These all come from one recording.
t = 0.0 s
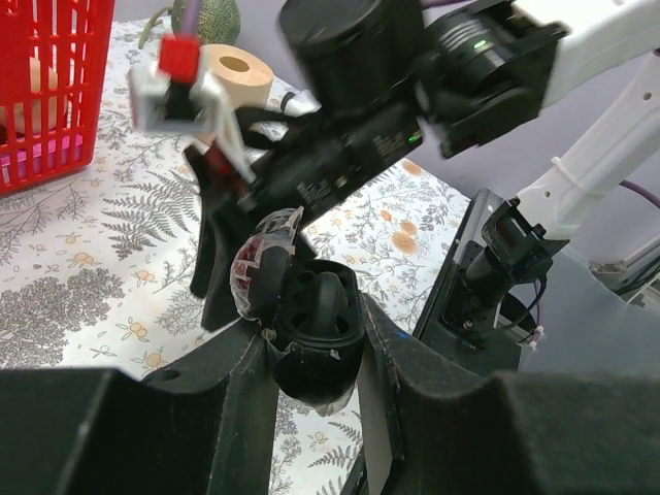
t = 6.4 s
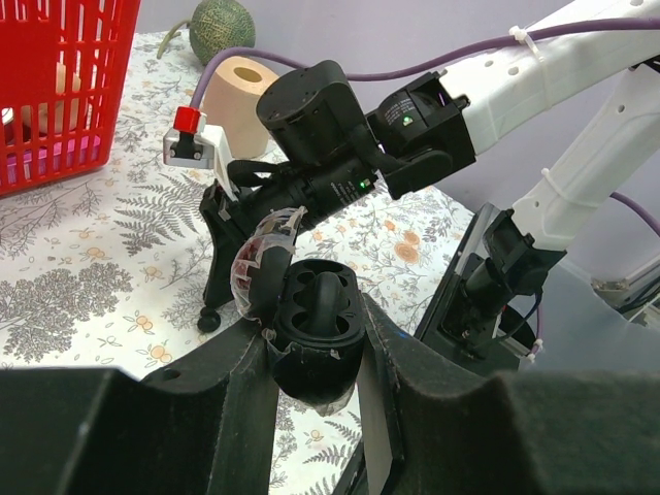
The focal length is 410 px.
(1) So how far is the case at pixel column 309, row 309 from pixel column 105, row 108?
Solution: My estimate is 0.425 metres.
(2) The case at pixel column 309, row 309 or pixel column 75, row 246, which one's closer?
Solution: The closer one is the case at pixel column 309, row 309.
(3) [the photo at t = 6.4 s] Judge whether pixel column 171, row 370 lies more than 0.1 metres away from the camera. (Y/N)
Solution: N
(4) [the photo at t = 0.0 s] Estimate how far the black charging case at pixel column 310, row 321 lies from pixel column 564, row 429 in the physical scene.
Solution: Around 0.072 metres.
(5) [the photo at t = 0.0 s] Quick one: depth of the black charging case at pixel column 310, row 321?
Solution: Roughly 0.100 metres from the viewpoint.
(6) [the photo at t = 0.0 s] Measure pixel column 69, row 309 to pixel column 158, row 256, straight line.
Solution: The distance is about 0.099 metres.
